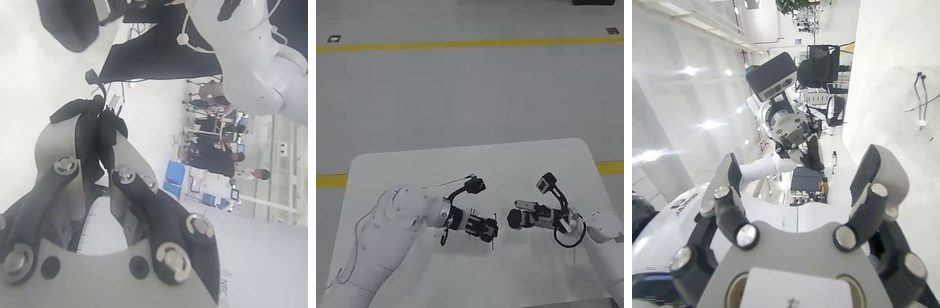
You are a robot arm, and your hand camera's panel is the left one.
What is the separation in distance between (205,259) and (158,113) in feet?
9.43

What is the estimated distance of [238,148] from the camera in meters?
5.00

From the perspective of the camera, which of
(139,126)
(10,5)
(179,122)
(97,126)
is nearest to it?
(97,126)

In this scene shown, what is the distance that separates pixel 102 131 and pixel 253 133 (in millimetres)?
5469

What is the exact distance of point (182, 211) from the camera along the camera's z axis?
8.6 centimetres

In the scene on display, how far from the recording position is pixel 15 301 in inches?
2.02

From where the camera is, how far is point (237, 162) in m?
5.14

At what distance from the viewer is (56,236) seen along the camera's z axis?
0.252 feet

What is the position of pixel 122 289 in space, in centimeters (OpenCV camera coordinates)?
(-1.0, 3.5, 6.0)

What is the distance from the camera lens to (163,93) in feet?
9.57

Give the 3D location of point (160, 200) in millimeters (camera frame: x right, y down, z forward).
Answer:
(1, 17, 86)

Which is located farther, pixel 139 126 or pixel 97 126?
pixel 139 126

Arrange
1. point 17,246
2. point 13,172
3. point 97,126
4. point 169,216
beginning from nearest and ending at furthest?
point 17,246 < point 169,216 < point 97,126 < point 13,172

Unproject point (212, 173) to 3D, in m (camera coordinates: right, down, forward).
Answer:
(1.151, 0.353, 5.039)

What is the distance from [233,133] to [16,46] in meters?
4.77

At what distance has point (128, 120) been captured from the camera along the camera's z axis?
2052mm

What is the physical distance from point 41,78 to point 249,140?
5.34 metres

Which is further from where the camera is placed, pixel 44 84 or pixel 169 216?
pixel 44 84

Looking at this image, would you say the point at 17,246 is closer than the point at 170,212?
Yes

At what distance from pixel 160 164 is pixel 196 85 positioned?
71.31 inches

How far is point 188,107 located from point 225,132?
36.97 inches

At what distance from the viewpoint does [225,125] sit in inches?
180.02

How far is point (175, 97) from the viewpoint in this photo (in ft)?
11.37
